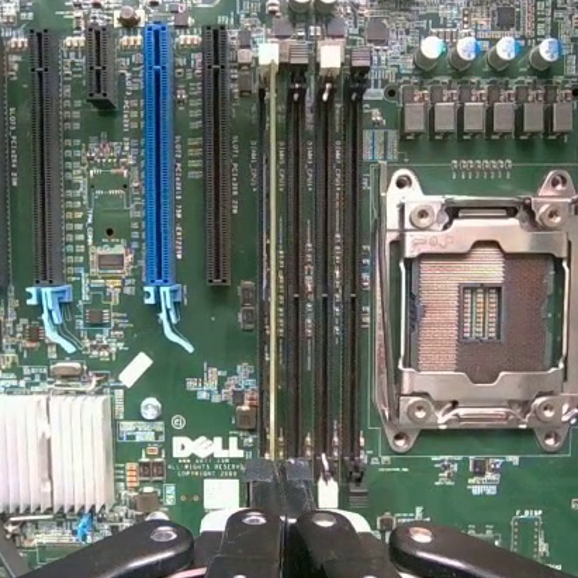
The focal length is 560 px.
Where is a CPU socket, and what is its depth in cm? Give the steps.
Location: (478, 281)
Endpoints: (479, 199), (481, 428)
Apparent span = √((481 - 479)² + (428 - 199)²) = 229 px
True span ≈ 8.4 cm
Distance = focal length · true span / apparent span = 560 · 8.4 / 229 = 20.5 cm
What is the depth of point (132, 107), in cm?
20.3
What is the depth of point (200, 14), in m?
0.200
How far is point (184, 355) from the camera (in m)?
0.208
